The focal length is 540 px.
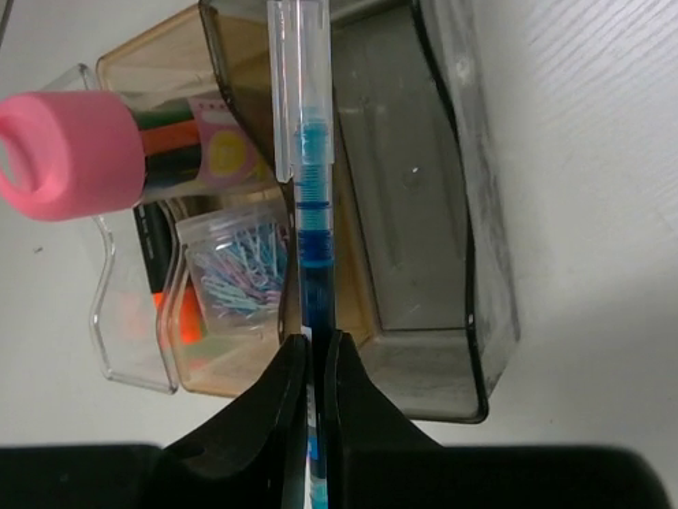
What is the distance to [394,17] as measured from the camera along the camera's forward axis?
0.222m

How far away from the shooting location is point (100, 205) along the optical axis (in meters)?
0.181

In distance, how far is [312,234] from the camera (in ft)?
0.443

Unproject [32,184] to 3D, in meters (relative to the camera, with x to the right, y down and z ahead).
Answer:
(-0.096, -0.022, 0.169)

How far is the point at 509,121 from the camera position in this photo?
0.209m

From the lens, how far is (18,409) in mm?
586

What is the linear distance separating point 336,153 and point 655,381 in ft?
0.533

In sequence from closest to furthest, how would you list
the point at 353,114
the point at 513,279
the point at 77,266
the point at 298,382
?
the point at 298,382
the point at 513,279
the point at 353,114
the point at 77,266

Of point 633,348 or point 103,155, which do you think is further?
point 633,348

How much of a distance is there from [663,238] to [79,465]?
0.667 feet

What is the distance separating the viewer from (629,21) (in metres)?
0.179

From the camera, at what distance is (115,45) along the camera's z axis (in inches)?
13.15

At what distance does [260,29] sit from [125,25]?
0.508 feet

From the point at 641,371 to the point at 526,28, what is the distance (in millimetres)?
135

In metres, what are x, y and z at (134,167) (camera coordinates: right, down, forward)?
(-0.069, -0.029, 0.184)

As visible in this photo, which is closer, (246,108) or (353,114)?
(246,108)

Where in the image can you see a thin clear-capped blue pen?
(308, 175)

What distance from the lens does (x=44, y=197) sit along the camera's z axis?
16.9 cm

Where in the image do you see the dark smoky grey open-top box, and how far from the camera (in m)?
(483, 285), 0.181 m
